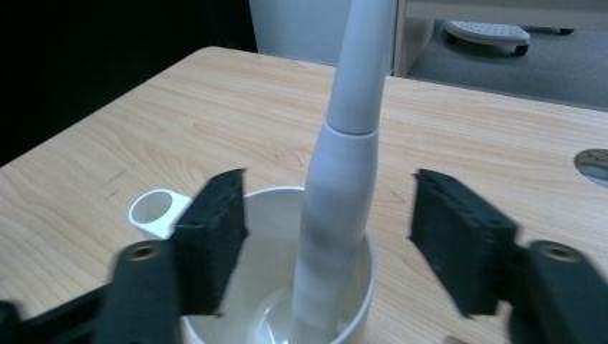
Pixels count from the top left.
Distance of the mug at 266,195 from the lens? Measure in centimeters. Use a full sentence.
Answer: The camera is separated from the mug at 266,195 by 14.5 cm.
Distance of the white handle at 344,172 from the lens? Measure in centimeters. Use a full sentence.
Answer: The camera is separated from the white handle at 344,172 by 10.2 cm.
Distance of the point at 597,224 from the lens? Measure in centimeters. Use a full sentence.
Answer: The camera is separated from the point at 597,224 by 21.8 cm.
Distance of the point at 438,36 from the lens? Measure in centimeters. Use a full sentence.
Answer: The camera is separated from the point at 438,36 by 177.3 cm.
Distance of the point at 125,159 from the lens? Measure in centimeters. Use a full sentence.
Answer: The camera is separated from the point at 125,159 by 33.5 cm.
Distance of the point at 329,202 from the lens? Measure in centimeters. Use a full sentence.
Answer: The camera is separated from the point at 329,202 by 10.6 cm.
